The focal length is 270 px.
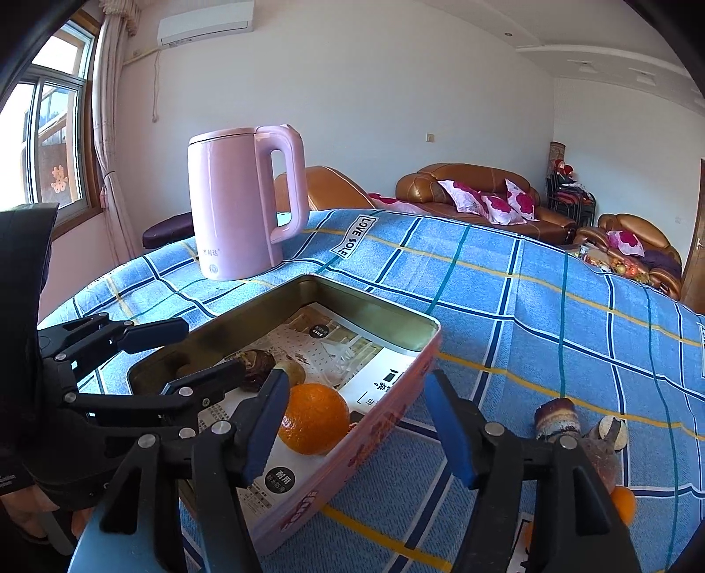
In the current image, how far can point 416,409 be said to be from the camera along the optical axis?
18.1 centimetres

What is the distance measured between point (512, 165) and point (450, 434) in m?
3.77

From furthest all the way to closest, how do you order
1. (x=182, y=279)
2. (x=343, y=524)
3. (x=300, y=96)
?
(x=300, y=96)
(x=182, y=279)
(x=343, y=524)

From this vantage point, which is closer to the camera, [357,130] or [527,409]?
[527,409]

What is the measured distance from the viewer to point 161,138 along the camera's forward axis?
1.40 metres

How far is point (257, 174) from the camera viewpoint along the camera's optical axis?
1.034 feet

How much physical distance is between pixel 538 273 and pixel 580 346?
11.1cm

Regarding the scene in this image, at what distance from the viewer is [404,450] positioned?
153mm

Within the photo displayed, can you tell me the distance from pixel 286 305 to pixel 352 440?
0.17m

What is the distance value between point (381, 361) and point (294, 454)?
105 millimetres

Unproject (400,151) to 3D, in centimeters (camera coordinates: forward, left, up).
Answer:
(224.7, -42.1, 143.4)

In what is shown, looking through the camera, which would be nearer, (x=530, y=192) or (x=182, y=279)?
(x=182, y=279)

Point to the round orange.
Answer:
(313,418)

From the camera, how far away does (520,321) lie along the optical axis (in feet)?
0.82

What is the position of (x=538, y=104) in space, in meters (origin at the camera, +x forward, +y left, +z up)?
(2.401, -2.623, 2.860)

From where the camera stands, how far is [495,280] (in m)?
0.31

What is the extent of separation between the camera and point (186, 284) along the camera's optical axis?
1.122 feet

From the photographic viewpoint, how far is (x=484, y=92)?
2.15 m
